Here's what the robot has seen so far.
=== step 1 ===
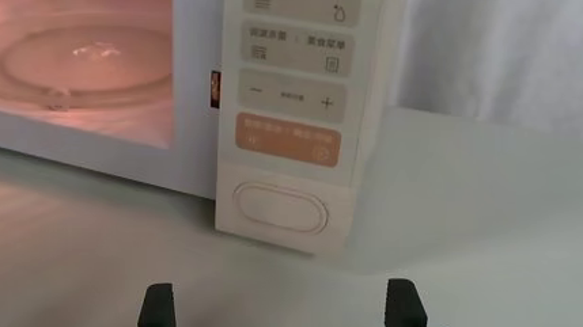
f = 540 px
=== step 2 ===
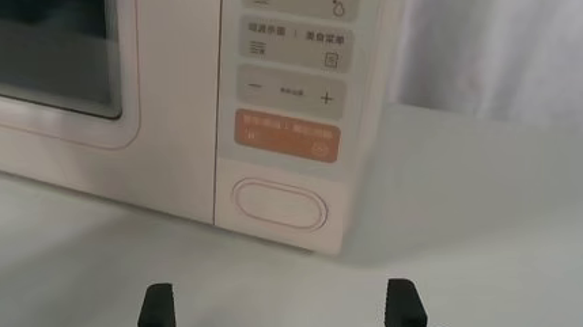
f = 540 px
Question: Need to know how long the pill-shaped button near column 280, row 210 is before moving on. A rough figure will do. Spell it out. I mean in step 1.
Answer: Fifty-eight millimetres

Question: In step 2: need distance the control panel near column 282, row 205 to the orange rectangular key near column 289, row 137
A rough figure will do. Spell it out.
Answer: Forty-six millimetres

